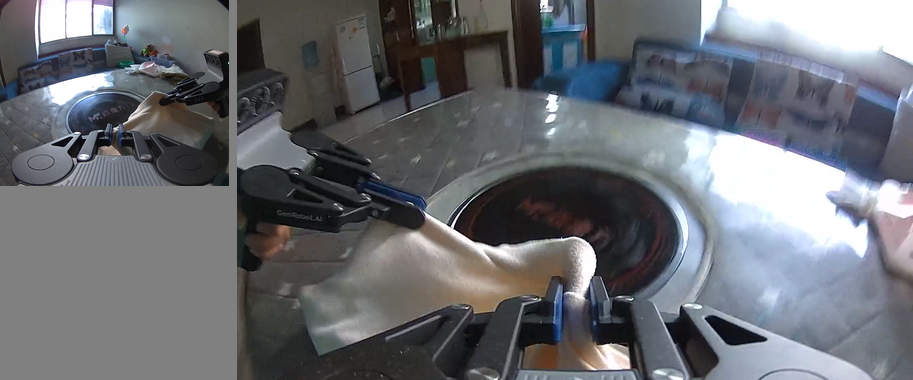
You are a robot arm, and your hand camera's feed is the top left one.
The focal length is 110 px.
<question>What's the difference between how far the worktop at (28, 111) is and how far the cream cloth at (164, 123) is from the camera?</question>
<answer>8.8 centimeters</answer>
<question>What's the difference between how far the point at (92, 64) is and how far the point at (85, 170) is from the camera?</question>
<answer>176.8 centimeters</answer>
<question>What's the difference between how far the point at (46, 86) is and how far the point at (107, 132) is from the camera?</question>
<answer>35.9 centimeters</answer>
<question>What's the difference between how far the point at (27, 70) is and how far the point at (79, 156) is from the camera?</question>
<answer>114.7 centimeters</answer>
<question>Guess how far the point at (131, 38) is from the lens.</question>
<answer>227.0 centimeters</answer>
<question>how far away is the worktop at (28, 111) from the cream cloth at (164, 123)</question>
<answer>42.6 centimeters</answer>
